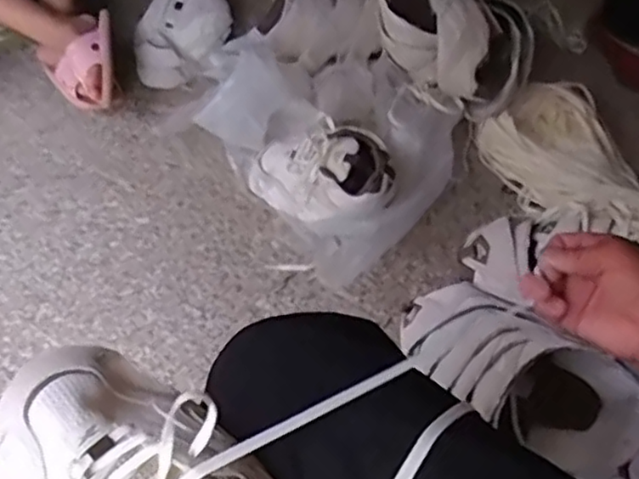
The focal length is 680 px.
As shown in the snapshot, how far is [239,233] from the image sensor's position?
1.061 m

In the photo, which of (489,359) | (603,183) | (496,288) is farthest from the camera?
(603,183)

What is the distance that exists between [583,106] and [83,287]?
2.761 ft

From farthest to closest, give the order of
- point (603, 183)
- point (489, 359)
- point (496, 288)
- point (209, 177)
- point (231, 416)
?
1. point (209, 177)
2. point (603, 183)
3. point (496, 288)
4. point (489, 359)
5. point (231, 416)

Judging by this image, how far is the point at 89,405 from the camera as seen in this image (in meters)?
0.432

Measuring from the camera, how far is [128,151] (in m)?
1.190

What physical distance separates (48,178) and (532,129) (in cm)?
82.1

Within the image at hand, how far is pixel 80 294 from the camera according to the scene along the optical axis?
101.7 cm

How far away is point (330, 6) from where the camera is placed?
4.043 ft

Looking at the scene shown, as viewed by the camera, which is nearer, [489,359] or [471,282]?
[489,359]

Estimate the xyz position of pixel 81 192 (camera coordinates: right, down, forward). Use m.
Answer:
(-0.397, -0.079, 1.139)

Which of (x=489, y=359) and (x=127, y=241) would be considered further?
(x=127, y=241)

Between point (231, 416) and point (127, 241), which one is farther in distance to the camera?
point (127, 241)

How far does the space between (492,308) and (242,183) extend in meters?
0.471

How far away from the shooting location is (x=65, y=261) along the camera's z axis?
1053 mm

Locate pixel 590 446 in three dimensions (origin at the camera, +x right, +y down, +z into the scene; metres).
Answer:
(0.318, 0.243, 0.802)

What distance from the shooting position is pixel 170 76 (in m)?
1.288

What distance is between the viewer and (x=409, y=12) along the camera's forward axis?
1253 millimetres

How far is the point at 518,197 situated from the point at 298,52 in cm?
46.3

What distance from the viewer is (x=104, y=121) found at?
4.075 ft

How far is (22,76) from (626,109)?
1124mm

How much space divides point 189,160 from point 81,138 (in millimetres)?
212

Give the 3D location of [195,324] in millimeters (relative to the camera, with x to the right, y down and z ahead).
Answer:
(-178, 122, 976)
